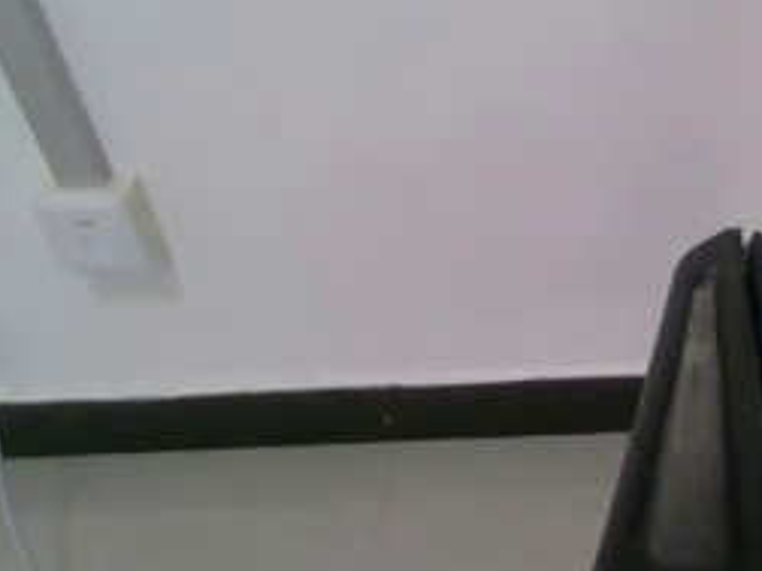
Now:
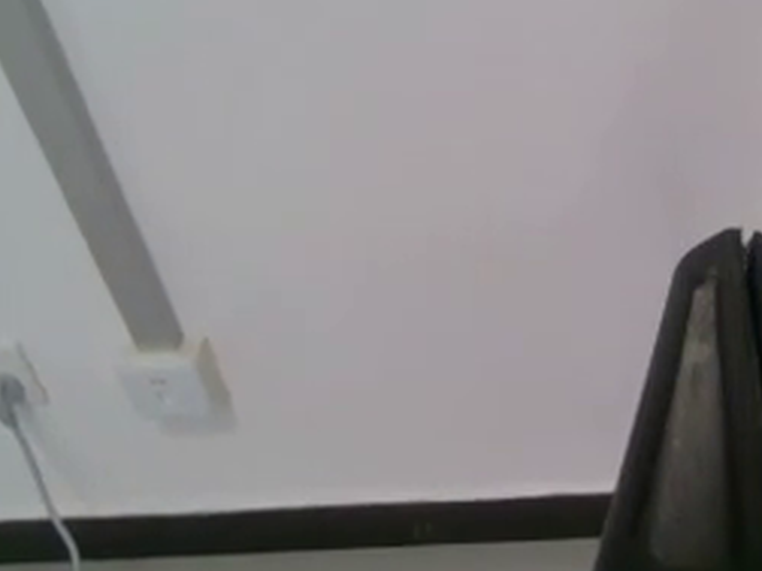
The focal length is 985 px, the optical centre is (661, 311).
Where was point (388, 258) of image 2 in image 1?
[343, 70]
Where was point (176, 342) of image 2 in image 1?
[104, 178]
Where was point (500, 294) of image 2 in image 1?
[474, 119]
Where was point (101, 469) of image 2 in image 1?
[26, 344]
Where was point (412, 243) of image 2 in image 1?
[371, 50]
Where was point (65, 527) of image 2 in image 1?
out of view
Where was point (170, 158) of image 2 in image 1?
out of view
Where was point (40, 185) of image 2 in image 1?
out of view
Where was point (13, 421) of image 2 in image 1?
out of view
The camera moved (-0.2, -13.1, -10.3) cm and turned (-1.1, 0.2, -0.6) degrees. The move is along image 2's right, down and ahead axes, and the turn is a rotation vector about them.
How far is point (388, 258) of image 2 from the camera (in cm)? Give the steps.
Match in image 1: (343, 70)
Lens distortion: small
Without the rotation = (343, 70) rotated by (1.1, -0.2, 0.6) degrees = (340, 46)
Parallax in y = 46 - 258 = -212 px
Pixels from centre = 46 - 311 = -265 px
Depth = (focal length * move down - pixels from centre * move ahead) / parallax = (985 * (-13.1) - (-265) * (-10.3)) / (-212) = (-12903.5 - 2729.5) / (-212) = -15633 / (-212) = 73.7 cm
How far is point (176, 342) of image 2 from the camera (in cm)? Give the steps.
Match in image 1: (104, 178)
Lens distortion: small
Without the rotation = (104, 178) rotated by (1.1, -0.2, 0.6) degrees = (99, 153)
Parallax in y = 153 - 342 = -189 px
Pixels from centre = 153 - 311 = -158 px
Depth = (focal length * move down - pixels from centre * move ahead) / parallax = (985 * (-13.1) - (-158) * (-10.3)) / (-189) = (-12903.5 - 1627.4) / (-189) = -14530.9 / (-189) = 76.9 cm
